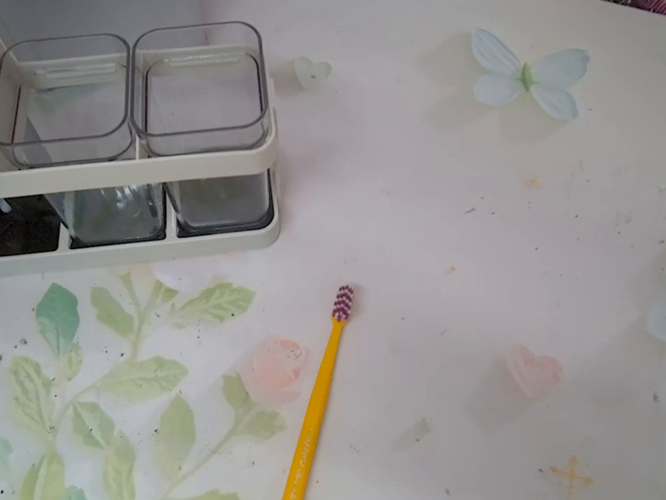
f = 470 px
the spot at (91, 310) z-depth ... 325 mm
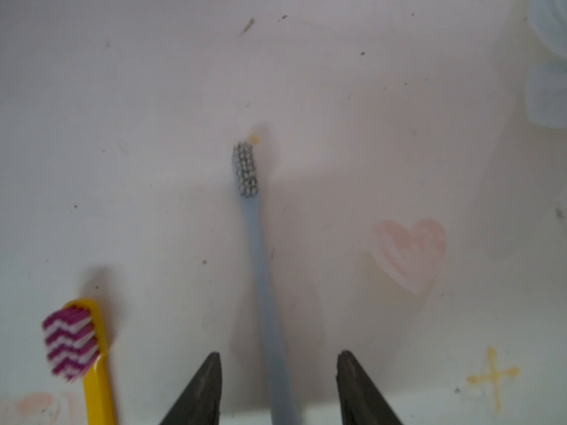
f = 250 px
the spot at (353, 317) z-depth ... 113 mm
